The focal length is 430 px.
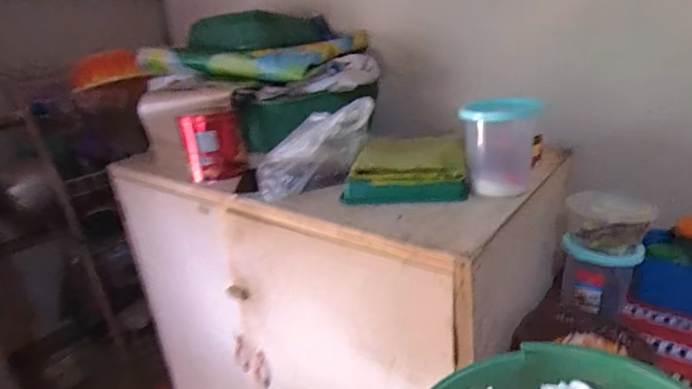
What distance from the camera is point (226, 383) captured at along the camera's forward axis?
5.222 ft

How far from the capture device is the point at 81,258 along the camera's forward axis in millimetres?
1894

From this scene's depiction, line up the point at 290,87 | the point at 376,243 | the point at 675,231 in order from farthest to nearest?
the point at 290,87 > the point at 675,231 > the point at 376,243

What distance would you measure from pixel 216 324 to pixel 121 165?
0.71 meters

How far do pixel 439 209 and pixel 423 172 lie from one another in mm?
74

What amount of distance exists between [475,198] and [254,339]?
0.67 m

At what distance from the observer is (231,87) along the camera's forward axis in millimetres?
1094

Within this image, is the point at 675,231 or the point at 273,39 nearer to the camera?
the point at 675,231

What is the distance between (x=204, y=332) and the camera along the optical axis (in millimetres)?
1662

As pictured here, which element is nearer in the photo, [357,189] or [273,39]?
[357,189]

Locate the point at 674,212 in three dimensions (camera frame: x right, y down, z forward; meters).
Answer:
(0.769, 0.042, 0.998)

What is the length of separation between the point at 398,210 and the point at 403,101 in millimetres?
757

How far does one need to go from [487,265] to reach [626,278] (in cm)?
39.2

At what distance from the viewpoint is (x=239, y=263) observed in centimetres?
98.9

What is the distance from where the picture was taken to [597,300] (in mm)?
820

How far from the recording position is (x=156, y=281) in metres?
1.60

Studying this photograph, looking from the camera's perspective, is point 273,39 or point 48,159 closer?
point 273,39

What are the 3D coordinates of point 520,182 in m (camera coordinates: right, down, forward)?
(0.316, -0.021, 0.775)

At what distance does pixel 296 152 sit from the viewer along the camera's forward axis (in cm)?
89.5

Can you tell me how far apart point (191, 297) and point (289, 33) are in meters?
1.04

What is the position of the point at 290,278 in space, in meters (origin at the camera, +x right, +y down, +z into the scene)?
(-0.120, 0.180, 0.912)

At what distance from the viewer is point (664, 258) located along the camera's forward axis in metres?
0.90

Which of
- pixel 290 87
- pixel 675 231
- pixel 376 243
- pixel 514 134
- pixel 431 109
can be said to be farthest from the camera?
pixel 431 109
